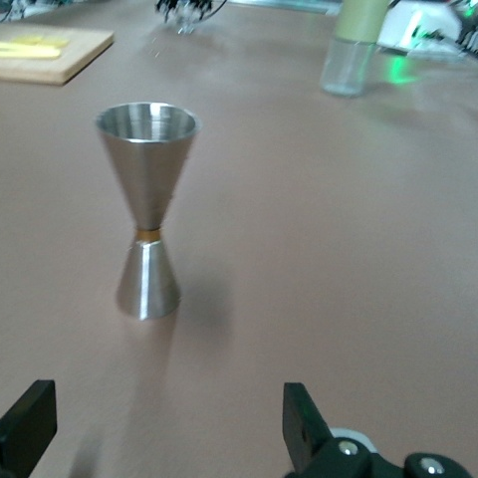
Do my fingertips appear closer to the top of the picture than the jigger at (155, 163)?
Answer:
nope
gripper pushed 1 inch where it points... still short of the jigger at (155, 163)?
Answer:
nope
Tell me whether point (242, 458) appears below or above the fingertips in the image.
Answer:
below
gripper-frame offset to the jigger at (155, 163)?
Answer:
left by 0.7 cm, up by 9.6 cm, forward by 1.1 cm
